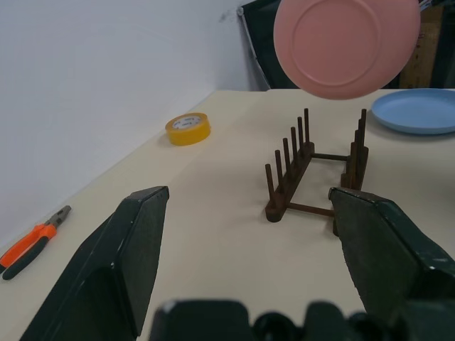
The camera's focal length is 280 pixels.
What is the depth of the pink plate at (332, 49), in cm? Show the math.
Physical size ≈ 16.1 cm
Edge pixels: (276, 49), (413, 49)
Apparent size = 413 - 276 = 137 px
Distance from the camera = focal length · physical size / apparent size = 280 · 16.1 / 137 = 32.9 cm
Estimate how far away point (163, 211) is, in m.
0.097
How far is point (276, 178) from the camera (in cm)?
47.4
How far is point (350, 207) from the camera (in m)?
0.091
